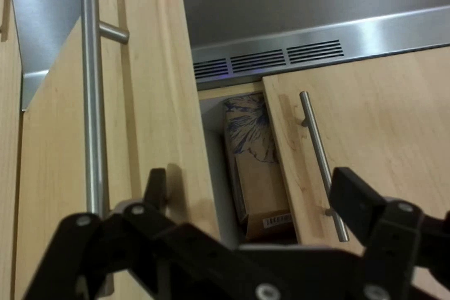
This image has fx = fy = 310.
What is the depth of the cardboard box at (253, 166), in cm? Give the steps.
True size ≈ 22.5 cm
Opposite edges: (237, 96), (269, 235)
Size in pixels = √((269 - 237)² + (235 - 96)²) = 143 px
Depth = focal length · true size / size in pixels = 310 · 22.5 / 143 = 48.8 cm
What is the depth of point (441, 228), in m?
0.113
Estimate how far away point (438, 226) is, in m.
0.114
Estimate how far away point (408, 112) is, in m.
0.439
